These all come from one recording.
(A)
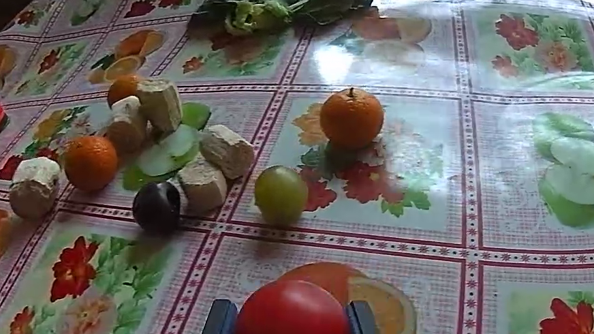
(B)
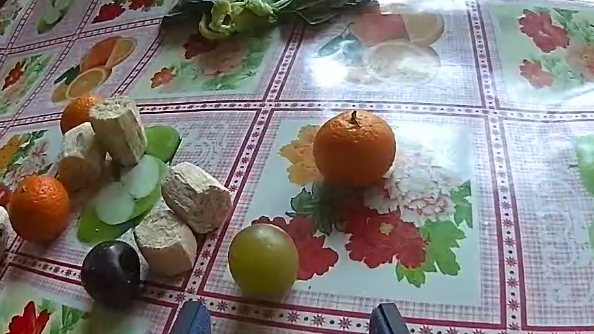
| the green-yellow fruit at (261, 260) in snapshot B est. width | 26 mm |
